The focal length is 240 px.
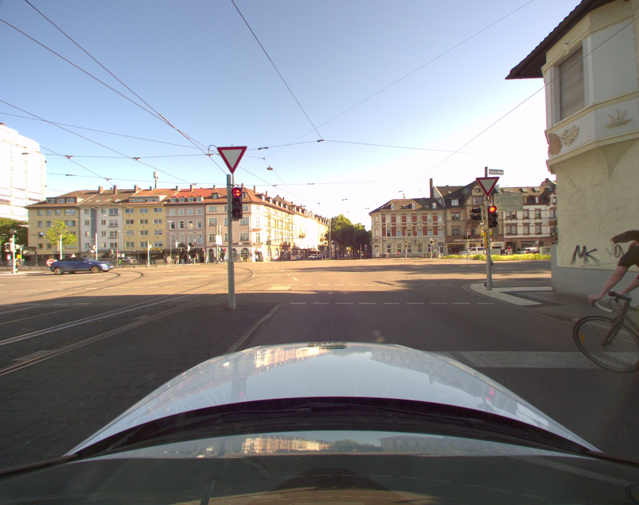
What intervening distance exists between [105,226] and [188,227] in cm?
2041

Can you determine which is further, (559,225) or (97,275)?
(97,275)

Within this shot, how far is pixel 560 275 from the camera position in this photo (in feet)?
24.3

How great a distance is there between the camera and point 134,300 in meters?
7.68

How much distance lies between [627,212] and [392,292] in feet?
20.3

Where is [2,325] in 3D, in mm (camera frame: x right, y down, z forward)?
(-6715, 1540, 4993)

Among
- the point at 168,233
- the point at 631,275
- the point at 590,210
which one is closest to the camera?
the point at 631,275

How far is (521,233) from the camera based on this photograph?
56840 millimetres

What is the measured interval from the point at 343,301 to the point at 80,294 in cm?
1014

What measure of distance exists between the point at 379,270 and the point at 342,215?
5387 cm

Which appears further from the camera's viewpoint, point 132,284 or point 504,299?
point 132,284

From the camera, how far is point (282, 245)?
68658 mm

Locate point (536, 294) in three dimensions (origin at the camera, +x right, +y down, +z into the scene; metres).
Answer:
(6.74, 1.35, 7.58)

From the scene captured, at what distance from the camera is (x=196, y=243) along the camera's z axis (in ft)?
191

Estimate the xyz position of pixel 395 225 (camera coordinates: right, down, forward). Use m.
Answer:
(17.11, -6.13, 57.34)

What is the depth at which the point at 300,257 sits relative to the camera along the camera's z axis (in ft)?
225

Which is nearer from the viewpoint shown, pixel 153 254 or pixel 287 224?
pixel 153 254

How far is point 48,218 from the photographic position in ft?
193

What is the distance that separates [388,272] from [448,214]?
48974 millimetres

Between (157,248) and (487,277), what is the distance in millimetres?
67229

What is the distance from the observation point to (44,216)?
5888cm

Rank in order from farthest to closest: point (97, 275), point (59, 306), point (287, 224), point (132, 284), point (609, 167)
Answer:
point (287, 224) → point (97, 275) → point (132, 284) → point (59, 306) → point (609, 167)

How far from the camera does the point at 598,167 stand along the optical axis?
6.28 meters
